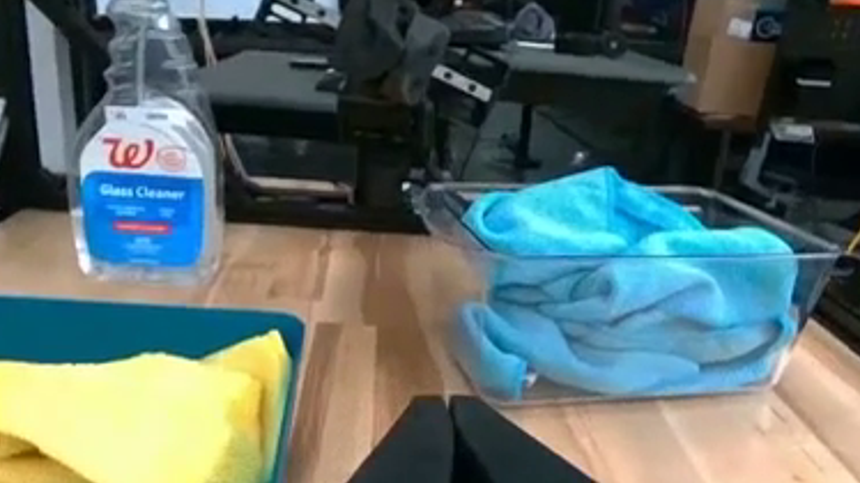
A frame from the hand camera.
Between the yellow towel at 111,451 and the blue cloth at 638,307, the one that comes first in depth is the yellow towel.
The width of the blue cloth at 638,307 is 194 mm.
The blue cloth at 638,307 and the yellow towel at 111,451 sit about 306 mm from each other.
